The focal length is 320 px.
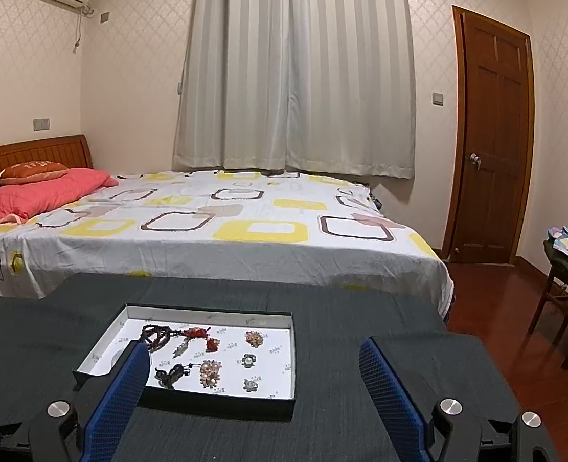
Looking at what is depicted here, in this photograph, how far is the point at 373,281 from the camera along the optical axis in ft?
2.54

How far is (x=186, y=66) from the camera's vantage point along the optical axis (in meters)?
1.93

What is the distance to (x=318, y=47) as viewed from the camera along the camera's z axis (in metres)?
1.85

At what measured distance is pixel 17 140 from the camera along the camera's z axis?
1446 millimetres

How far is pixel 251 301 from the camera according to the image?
2.253 feet

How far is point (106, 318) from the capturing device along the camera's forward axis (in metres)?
0.54

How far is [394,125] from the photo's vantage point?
1986 mm

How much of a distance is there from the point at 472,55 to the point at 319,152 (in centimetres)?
151.1

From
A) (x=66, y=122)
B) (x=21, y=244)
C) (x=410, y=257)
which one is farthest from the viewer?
(x=66, y=122)

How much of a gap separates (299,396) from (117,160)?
2.40 m

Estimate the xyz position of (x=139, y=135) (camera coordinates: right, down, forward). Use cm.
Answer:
(-108.6, -75.7, 215.6)

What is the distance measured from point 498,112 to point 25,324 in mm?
2905

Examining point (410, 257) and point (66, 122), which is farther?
point (66, 122)

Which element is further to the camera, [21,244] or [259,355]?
[21,244]

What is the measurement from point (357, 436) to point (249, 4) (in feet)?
7.75

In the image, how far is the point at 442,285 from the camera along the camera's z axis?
76.7 centimetres

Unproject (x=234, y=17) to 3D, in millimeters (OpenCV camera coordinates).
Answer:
(-298, -1484, 1781)
